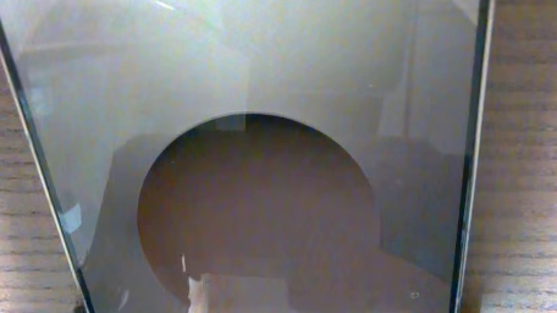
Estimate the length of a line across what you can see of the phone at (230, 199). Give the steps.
Physical span ≈ 7.8 cm
Edges: (49, 199), (470, 199)
Span in the image = 470 - 49 = 421 px
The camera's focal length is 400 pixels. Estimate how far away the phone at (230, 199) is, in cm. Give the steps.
Depth = focal length · physical span / span in the image = 400 · 7.8 / 421 = 7.4 cm
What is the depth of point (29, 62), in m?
0.06
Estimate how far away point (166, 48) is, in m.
0.06
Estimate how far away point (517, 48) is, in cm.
7.0
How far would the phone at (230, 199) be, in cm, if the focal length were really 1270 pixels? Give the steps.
Depth = focal length · physical span / span in the image = 1270 · 7.8 / 421 = 23.5 cm
